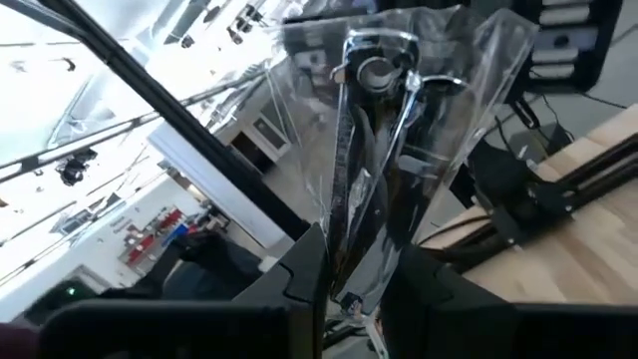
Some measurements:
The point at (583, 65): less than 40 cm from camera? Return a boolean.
True

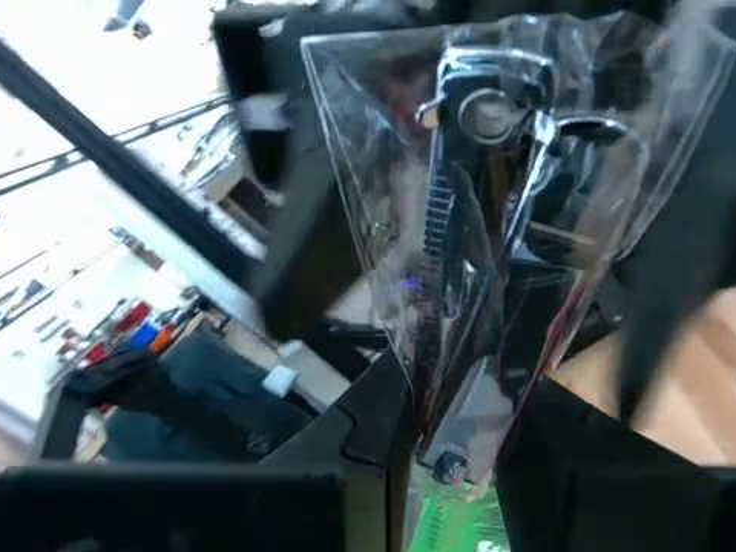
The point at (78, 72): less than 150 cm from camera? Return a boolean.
False

